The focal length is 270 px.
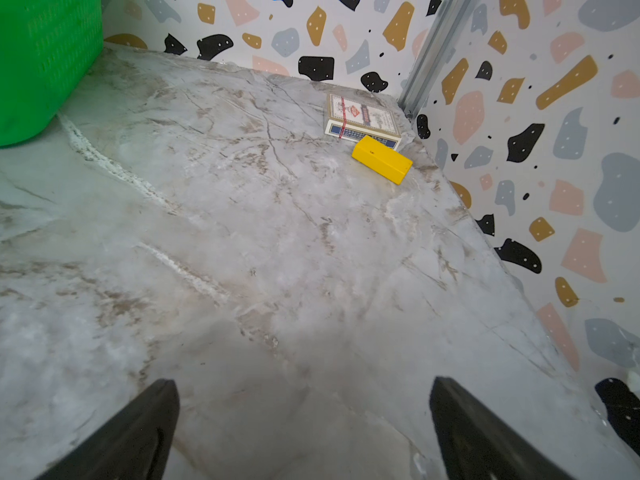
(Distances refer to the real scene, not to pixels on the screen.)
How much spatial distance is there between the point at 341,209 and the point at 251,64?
276 mm

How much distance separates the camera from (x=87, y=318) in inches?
5.38

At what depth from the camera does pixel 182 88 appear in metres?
0.287

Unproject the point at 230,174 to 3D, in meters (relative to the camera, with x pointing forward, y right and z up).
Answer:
(0.229, -0.078, 0.053)

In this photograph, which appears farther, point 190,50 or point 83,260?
point 190,50

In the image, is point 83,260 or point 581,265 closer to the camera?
point 83,260

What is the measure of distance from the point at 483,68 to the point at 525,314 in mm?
287

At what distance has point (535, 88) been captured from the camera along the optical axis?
0.965 feet

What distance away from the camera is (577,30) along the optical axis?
26.3 cm

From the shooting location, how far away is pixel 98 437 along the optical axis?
0.208 ft

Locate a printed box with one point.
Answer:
(362, 119)

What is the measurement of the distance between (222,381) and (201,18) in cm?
40.0

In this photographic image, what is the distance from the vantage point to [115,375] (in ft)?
0.414

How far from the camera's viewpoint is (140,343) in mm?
137

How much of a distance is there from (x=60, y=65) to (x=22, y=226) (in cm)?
12.9

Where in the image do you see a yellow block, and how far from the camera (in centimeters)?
[381,160], 28.0 centimeters

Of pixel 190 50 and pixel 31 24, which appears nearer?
pixel 31 24

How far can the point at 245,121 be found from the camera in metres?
0.282

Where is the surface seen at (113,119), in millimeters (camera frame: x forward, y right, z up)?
(229, -185, 100)
